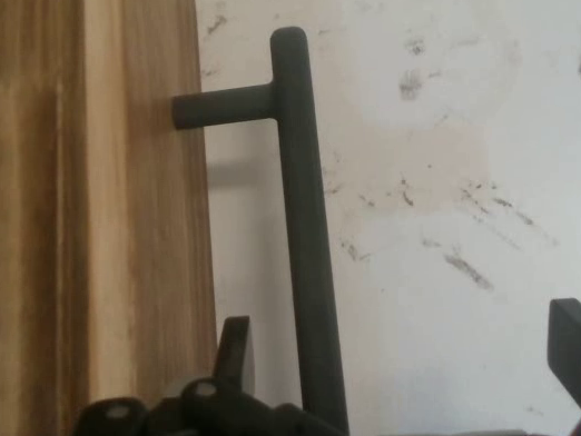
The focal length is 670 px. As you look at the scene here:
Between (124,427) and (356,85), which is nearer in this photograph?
(124,427)

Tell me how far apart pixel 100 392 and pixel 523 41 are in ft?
0.815

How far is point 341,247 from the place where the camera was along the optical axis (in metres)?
0.309

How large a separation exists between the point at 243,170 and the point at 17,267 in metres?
0.157

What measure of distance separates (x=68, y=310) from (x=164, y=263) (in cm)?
5.0

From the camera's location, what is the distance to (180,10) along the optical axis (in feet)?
0.976

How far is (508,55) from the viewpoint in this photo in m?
0.319

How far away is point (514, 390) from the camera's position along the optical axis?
28.6cm

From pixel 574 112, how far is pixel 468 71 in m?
0.051

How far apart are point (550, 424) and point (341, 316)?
0.312 ft

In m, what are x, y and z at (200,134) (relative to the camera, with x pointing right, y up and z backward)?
(-0.041, 0.039, -0.309)

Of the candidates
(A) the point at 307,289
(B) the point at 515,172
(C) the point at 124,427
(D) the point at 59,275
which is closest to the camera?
(C) the point at 124,427

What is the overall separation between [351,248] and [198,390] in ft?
0.627

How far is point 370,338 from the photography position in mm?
298

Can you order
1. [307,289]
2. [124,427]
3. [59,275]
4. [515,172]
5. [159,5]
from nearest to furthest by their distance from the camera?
[124,427]
[59,275]
[307,289]
[159,5]
[515,172]

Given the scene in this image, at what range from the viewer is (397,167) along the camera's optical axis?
1.030 feet

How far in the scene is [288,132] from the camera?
9.93 inches

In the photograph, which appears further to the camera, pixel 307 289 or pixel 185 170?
pixel 185 170

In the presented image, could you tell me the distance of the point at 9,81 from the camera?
194mm

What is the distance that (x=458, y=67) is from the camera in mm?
321

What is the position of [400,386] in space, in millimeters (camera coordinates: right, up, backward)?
(47, -73, -292)

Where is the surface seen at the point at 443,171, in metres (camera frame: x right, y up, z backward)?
(0.070, 0.021, -0.310)

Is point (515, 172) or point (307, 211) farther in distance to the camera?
point (515, 172)
